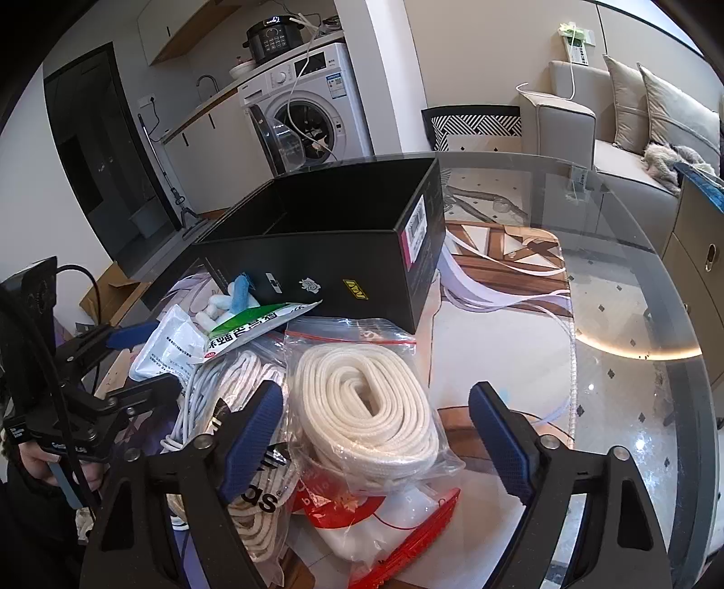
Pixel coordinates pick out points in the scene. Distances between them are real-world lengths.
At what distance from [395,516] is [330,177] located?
0.807ft

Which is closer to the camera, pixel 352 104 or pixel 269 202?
pixel 269 202

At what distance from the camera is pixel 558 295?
16.5 cm

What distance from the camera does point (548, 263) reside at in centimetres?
18.8

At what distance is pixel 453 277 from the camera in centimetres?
19.9

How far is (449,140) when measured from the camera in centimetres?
128.8

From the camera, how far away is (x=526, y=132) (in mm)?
813

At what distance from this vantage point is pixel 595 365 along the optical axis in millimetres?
528

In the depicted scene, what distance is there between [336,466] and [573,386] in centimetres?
12.8

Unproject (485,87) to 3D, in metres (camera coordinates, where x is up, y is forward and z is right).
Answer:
(1.164, 0.987, 0.566)

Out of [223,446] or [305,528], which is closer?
[223,446]

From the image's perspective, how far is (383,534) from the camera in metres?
0.081

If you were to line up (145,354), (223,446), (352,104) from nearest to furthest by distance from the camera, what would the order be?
(223,446) < (145,354) < (352,104)

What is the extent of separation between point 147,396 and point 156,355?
5.4 cm

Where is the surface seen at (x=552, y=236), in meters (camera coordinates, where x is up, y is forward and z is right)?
(0.071, 0.210, 0.161)

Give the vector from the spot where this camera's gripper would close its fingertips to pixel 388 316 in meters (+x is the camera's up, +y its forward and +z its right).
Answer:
(0.035, 0.034, 0.007)

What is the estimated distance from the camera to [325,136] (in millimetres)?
1017

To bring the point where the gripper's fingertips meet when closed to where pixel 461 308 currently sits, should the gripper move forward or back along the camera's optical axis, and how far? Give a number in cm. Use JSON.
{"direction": "forward", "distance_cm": 4.9}

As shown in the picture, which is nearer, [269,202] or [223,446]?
[223,446]

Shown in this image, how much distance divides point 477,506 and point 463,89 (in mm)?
1634

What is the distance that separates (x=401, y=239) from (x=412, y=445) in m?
0.088

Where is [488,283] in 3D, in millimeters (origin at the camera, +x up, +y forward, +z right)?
(22, 188, 81)

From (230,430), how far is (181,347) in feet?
0.457

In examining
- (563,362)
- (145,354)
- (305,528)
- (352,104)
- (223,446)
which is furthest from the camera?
(352,104)

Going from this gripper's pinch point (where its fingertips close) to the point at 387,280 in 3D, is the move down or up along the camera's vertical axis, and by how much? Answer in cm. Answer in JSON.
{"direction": "up", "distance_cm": 5.4}

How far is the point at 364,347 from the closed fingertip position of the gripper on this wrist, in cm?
2.5

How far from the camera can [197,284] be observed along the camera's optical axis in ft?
0.961
